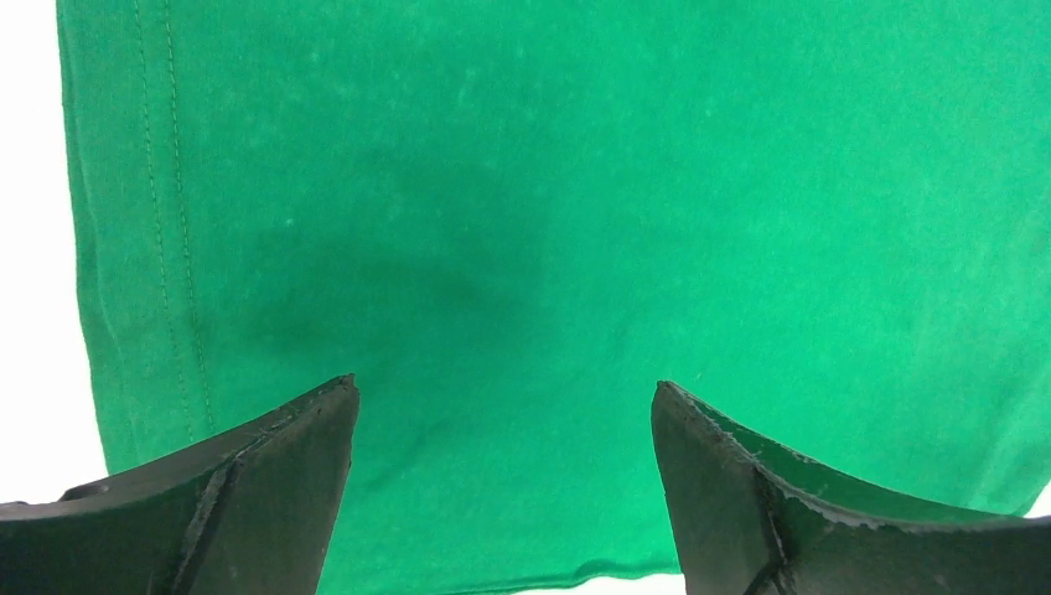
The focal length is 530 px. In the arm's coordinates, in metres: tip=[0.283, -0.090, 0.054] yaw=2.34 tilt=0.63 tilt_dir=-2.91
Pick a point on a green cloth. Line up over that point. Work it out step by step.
Green cloth: pixel (519, 207)
Where the gripper would land: (470, 340)
Gap right in the image: about 0.018 m
Gap up in the image: about 0.044 m
Image right, in the arm's axes = (cos(yaw), sin(yaw)) = (cos(2.34), sin(2.34)) = (-0.696, 0.718)
Image up, in the arm's axes = (-sin(yaw), cos(yaw)) = (-0.718, -0.696)
Move = gap right * image right + gap up * image up = 0.018 * (-0.696, 0.718) + 0.044 * (-0.718, -0.696) = (-0.044, -0.018) m
Target = tip + move = (0.283, -0.090) + (-0.044, -0.018) = (0.239, -0.108) m
Distance to move = sqrt((-0.044)^2 + (-0.018)^2) = 0.048 m
Lined up before the move (within 0.02 m)? 0.048 >= 0.02, so no
